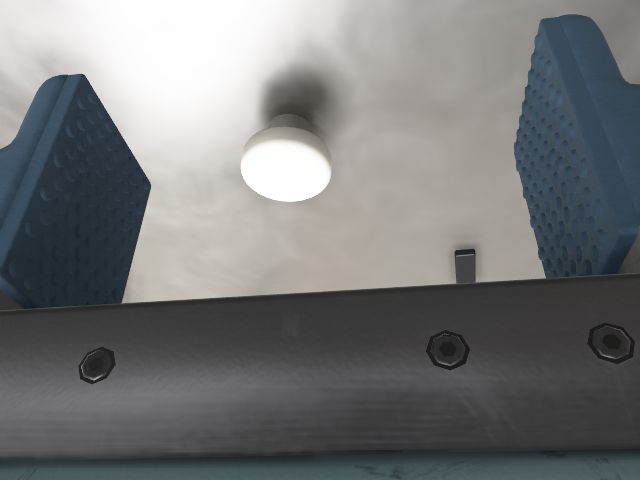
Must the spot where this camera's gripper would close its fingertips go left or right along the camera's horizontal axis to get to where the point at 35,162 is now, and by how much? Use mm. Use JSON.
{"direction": "left", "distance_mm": 53}

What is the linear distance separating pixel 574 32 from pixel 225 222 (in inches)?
11.99

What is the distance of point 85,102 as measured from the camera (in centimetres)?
11.7

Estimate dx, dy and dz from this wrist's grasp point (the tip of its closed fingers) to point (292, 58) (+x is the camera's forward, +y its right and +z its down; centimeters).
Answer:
(13.8, -1.2, -5.9)

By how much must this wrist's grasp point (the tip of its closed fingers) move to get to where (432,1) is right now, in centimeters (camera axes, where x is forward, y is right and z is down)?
(11.0, 5.1, -7.5)

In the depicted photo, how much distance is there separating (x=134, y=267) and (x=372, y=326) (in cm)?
40.4

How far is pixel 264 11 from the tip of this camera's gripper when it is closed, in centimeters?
14.0

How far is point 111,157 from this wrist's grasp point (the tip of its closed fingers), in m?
0.049

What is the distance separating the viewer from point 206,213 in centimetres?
37.4

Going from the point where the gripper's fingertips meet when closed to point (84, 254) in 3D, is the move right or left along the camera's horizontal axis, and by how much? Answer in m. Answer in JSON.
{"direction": "left", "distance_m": 0.047}

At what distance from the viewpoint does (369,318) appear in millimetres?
67

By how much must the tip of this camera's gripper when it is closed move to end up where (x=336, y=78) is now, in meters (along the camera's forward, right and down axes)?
(0.147, 0.010, -0.052)

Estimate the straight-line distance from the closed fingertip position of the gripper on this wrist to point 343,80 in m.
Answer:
0.157

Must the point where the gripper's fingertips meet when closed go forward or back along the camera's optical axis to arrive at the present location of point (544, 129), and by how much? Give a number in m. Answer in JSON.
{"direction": "back", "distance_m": 0.020}

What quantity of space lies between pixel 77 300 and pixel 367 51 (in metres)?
0.196

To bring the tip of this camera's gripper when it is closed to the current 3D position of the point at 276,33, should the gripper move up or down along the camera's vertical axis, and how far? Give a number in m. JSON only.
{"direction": "up", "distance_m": 0.067}

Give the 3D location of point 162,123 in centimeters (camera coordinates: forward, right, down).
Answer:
(30.5, -8.8, -6.5)

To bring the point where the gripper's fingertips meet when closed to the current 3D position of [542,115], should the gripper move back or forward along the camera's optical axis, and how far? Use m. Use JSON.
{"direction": "back", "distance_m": 0.019}

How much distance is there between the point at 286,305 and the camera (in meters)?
0.070

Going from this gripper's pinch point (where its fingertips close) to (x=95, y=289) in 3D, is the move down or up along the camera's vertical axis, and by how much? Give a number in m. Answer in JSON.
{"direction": "down", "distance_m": 0.040}
